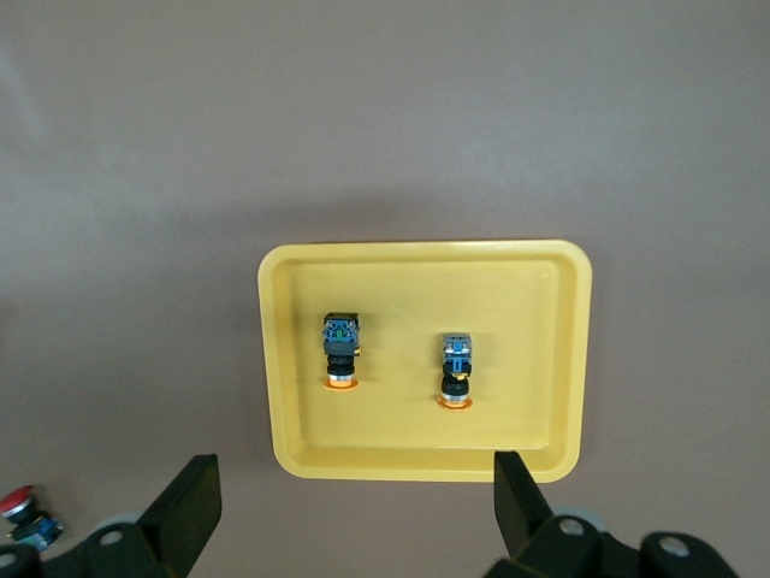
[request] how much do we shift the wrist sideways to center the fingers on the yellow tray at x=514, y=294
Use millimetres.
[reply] 146 millimetres to the right.
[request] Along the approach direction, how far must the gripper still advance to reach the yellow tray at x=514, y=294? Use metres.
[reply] 0.325 metres.
